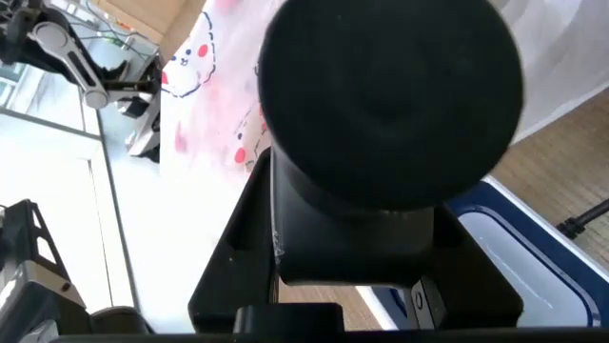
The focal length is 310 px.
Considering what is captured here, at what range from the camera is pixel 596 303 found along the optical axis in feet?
0.41

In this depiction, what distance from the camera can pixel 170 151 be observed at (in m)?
0.27

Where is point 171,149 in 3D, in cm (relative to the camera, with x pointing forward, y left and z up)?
(26.7, 11.1, 1.6)

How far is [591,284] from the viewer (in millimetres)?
127

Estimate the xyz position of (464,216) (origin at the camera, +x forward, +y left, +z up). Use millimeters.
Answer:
(161, -85, -25)

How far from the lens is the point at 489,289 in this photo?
72 millimetres

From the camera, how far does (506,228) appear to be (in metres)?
0.15

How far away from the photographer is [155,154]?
1657 mm

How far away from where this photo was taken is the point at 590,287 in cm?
12.7

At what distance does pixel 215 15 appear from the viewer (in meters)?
0.27

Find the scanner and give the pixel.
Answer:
[542,257]
